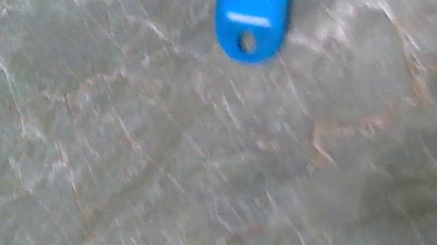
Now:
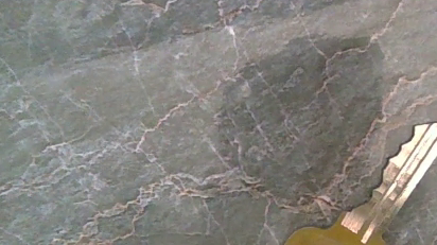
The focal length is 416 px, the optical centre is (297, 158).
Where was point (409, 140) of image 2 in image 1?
out of view
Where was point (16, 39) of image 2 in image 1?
out of view
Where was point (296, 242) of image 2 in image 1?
out of view
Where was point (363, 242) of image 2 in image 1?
out of view
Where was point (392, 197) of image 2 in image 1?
out of view
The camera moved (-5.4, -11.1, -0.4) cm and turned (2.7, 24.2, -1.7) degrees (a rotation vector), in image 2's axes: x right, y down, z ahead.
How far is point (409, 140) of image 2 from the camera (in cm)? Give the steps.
Match in image 1: out of view, so can't triangulate
Estimated depth ≈ 9.0 cm
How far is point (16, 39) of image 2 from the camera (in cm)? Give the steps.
Match in image 1: out of view, so can't triangulate
Estimated depth ≈ 8.9 cm
